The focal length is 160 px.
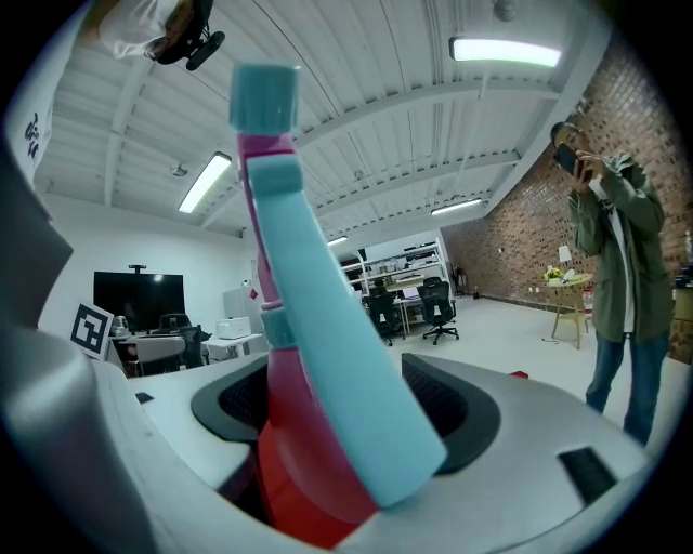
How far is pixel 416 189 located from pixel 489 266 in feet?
10.307

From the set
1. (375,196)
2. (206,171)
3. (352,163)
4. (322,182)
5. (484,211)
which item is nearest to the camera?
(206,171)

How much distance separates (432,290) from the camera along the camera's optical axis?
237.5 cm

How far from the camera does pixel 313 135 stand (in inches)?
55.58

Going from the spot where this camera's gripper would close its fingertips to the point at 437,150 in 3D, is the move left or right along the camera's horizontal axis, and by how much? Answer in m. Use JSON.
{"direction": "right", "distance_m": 1.361}

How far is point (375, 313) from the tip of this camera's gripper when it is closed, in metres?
2.932

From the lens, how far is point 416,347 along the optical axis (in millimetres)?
2345

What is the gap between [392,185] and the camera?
2486 millimetres

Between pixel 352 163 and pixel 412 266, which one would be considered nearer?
pixel 352 163

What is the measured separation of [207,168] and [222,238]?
1930mm

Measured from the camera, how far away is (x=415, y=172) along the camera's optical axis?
2.315 metres

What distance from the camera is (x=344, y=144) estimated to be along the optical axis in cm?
167.6

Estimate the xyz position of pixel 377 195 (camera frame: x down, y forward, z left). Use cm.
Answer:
(-136.0, 260.9, -57.2)

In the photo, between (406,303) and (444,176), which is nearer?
(444,176)

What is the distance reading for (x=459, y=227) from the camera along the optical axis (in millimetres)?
5000

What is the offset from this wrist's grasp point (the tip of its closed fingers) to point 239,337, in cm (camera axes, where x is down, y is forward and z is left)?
(73.0, 167.4, 129.6)

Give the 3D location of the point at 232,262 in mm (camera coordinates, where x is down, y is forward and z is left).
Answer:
(-240, 2825, 2169)

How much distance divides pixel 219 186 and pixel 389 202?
3.066 meters

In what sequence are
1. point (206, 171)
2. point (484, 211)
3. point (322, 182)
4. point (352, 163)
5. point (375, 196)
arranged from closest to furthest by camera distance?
point (206, 171) < point (352, 163) < point (322, 182) < point (375, 196) < point (484, 211)

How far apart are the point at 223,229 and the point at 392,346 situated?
3.856 meters

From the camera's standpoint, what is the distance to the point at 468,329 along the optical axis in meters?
2.430

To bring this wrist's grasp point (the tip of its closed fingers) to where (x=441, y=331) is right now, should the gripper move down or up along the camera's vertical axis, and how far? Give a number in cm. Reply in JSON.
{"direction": "down", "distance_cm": 90.2}

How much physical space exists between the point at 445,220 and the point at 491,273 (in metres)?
2.009

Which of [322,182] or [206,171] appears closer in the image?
[206,171]

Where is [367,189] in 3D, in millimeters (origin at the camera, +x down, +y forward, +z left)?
(-1478, 2646, -412)

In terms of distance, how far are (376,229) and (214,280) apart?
377.7cm

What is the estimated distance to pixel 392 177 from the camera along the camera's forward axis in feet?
7.978
